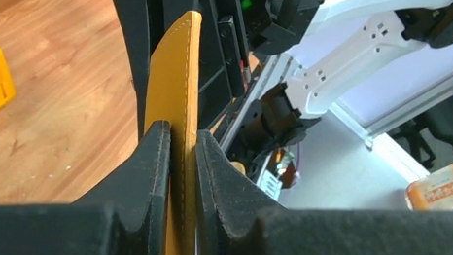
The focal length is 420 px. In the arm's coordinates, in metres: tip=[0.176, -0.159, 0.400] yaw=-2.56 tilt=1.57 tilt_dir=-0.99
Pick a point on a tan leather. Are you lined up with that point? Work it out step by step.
Tan leather: pixel (175, 58)
Where the gripper would land if it went straight down: below the picture
Error right in the picture ≈ -0.012 m
Error up in the picture ≈ 0.018 m
Picture right, in the arm's axes = (cos(yaw), sin(yaw)) = (cos(-2.56), sin(-2.56)) = (-0.836, -0.549)
Picture up, in the arm's axes = (-sin(yaw), cos(yaw)) = (0.549, -0.836)
Move = error right · picture right + error up · picture up = -0.012 · (-0.836, -0.549) + 0.018 · (0.549, -0.836) = (0.020, -0.008) m
Goal = tip + move = (0.176, -0.159) + (0.020, -0.008) = (0.196, -0.167) m
Distance to move = √(0.020² + (-0.008)²) = 0.022 m
Lined up (within 0.02 m)? 0.022 ≥ 0.02, so no
